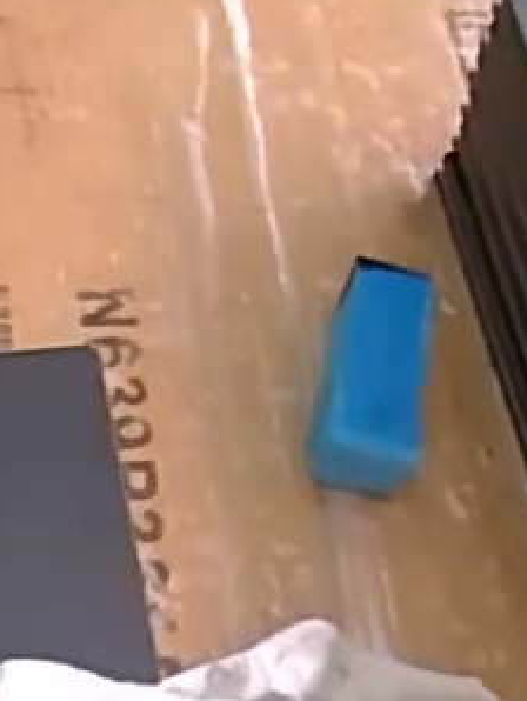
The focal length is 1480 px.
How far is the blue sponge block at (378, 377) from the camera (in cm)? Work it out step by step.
Opposite edges: (397, 266), (355, 494)
True span: about 6.6 cm
Span in the image = sqrt((397 - 355)^2 + (494 - 266)^2) = 232 px
Depth = focal length * true span / span in the image = 1480 * 6.6 / 232 = 42.1 cm
